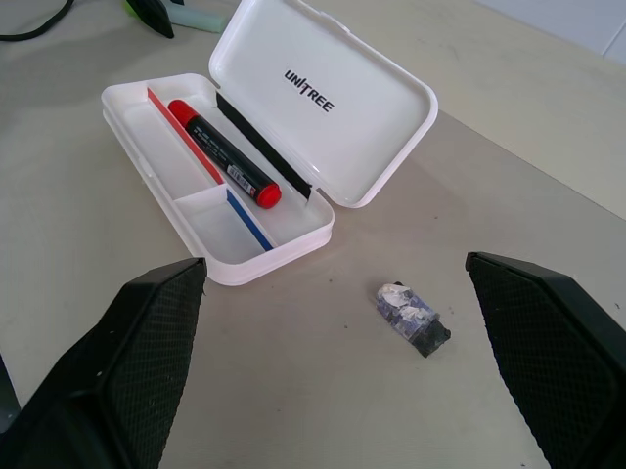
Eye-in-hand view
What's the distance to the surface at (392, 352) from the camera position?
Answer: 201 millimeters
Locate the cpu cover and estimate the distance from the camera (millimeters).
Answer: I don't see any cpu cover in this image.
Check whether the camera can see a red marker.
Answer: yes
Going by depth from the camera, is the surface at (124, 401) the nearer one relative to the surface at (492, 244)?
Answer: yes
